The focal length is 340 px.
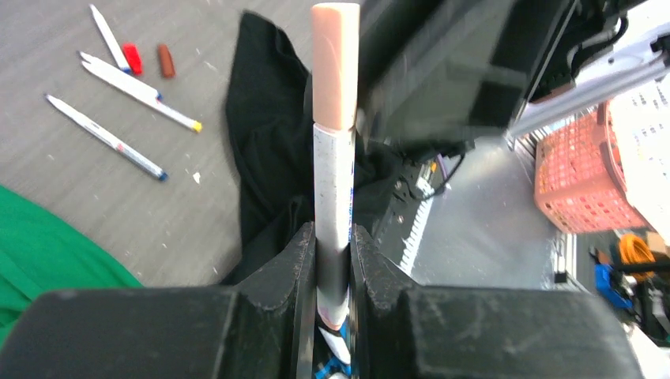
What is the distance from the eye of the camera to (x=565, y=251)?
0.803 m

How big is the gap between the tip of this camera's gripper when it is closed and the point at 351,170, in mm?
52

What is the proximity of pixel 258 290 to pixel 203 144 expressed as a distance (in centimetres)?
36.1

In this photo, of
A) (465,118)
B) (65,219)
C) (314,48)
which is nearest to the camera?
(314,48)

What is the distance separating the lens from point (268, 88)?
45.9 centimetres

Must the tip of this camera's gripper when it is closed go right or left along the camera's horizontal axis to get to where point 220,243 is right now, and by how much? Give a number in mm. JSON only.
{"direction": "left", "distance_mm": 125}

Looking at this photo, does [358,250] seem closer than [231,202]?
Yes

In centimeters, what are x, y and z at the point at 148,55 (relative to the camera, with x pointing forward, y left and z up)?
(39.6, 21.8, 15.9)

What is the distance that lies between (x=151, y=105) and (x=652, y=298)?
161.11 inches

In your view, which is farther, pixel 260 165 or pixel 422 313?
pixel 260 165

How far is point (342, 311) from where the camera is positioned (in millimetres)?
128

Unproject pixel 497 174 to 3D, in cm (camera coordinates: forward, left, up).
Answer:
(73.4, -35.1, 3.8)

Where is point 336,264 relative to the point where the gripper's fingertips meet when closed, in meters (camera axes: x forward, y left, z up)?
(-0.031, -0.003, -0.007)

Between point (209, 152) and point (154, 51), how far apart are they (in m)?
0.137

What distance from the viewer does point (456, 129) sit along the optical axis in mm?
131

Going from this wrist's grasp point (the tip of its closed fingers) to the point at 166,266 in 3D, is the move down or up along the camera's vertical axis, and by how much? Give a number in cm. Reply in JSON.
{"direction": "down", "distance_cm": 5.8}

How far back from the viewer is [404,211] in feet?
1.779

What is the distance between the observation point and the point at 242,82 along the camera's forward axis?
17.48 inches

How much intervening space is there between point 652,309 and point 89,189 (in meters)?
4.041

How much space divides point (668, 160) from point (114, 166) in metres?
0.863

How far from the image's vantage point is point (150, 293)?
0.034 meters

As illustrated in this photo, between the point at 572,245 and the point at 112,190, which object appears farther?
the point at 572,245

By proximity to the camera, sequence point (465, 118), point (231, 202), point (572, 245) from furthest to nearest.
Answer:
point (572, 245) > point (231, 202) > point (465, 118)

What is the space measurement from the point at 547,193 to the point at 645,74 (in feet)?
0.900

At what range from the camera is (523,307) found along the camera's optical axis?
0.033 metres

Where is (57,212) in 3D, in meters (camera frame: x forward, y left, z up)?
(0.307, 0.252, -0.019)

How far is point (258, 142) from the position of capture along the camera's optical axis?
1.387 ft
